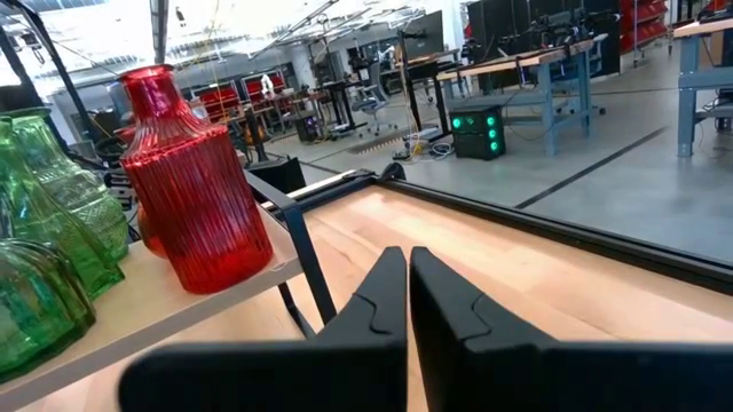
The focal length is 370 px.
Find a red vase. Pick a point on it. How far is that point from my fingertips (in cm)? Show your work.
Where the fingertips would meet: pixel (400, 267), depth ≈ 10.9 cm
Red vase: pixel (189, 189), depth ≈ 19.7 cm
Ahead = object depth − fingertip depth = 19.7 − 10.9 = 8.8 cm
Right of the fingertips ≈ -10.4 cm
Down from the fingertips ≈ -2.6 cm
Total distance = √(ahead² + right² + down²) = √(8.8² + (-10.4)² + (-2.6)²) = 13.9 cm
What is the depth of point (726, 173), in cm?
221.2
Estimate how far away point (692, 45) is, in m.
2.107
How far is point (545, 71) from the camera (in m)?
2.895
